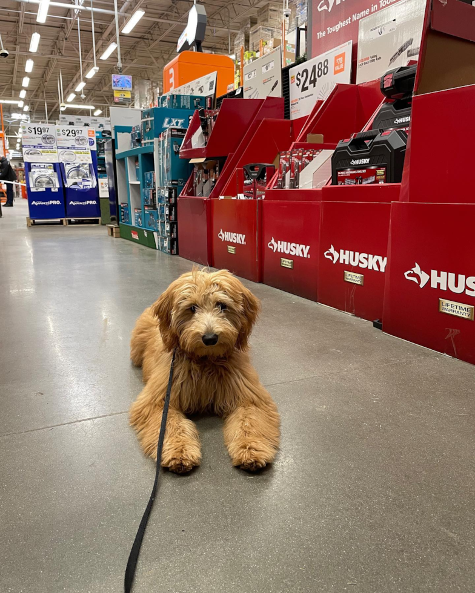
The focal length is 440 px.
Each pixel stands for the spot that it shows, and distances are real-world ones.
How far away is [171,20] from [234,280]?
16426 millimetres

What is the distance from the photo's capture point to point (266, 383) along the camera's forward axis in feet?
7.68

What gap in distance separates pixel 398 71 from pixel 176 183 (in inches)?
154

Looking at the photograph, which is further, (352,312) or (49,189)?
(49,189)

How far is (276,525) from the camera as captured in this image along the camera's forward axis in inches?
51.4

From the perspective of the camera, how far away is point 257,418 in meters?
1.75

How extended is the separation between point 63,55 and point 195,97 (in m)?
15.0

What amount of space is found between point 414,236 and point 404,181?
37cm

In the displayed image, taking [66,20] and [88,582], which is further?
[66,20]

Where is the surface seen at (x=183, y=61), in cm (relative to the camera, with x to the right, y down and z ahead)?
(-105, -458, 863)

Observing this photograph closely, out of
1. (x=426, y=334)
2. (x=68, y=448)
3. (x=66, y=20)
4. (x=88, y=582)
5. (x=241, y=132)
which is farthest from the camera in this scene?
(x=66, y=20)

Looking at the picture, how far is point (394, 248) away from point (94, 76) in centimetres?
2384

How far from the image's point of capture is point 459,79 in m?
2.94

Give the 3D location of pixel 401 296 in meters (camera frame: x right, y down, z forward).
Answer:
(1.07, 0.00, 2.89)

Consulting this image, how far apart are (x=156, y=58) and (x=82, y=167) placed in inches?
416

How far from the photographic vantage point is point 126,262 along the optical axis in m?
6.03

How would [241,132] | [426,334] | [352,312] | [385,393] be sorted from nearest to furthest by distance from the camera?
[385,393] → [426,334] → [352,312] → [241,132]

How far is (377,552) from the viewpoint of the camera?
1.20 m

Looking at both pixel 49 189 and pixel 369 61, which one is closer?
pixel 369 61

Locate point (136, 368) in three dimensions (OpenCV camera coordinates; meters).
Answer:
(-0.59, 0.41, 2.56)

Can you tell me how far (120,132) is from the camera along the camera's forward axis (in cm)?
877

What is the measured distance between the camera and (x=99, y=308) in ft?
12.5

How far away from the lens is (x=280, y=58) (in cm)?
560
